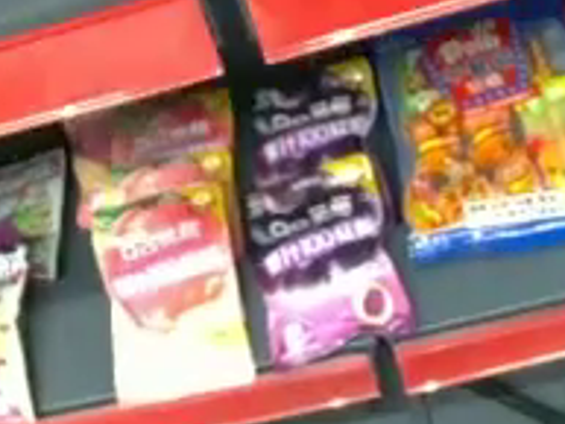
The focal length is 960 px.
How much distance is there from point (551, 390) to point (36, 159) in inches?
23.71

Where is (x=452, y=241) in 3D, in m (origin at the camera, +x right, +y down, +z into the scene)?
(0.124, 0.022, 0.709)

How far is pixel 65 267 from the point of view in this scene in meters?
0.822

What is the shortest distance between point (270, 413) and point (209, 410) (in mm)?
48

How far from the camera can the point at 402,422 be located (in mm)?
1078

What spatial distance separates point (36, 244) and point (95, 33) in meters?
0.474

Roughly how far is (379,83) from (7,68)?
1.470 ft

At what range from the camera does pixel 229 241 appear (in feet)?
2.474

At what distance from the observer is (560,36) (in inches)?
30.05

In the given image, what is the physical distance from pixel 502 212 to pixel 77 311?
355 millimetres

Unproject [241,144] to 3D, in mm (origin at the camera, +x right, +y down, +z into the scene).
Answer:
(-35, -57, 819)

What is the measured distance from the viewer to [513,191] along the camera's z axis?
708 millimetres

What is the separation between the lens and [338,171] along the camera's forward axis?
0.772 meters

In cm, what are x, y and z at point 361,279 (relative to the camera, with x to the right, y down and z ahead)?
(5.9, 5.1, 72.2)

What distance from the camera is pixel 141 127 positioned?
83.8cm

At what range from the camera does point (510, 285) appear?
2.309 ft

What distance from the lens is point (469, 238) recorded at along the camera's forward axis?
70.5 cm
